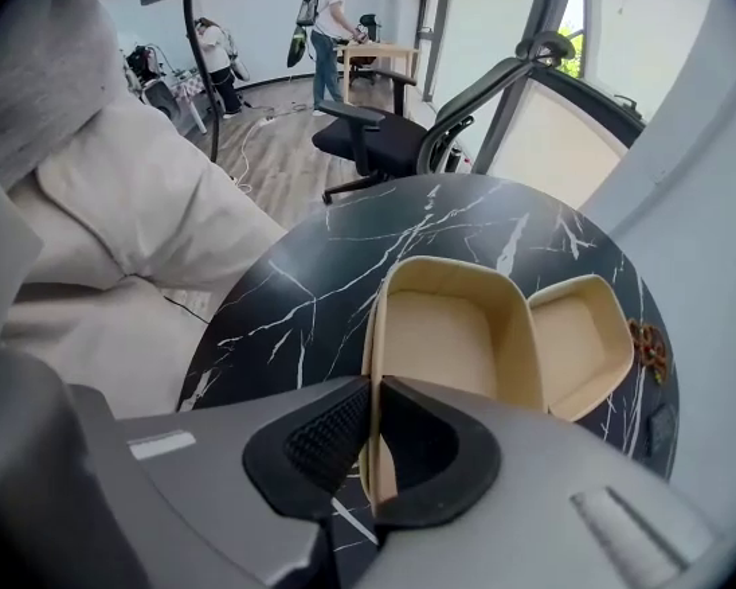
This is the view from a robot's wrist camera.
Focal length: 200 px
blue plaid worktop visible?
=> No
how far away is the worktop @ (293, 288) from the camera in this shot
In cm, please.
=> 20.1 centimetres
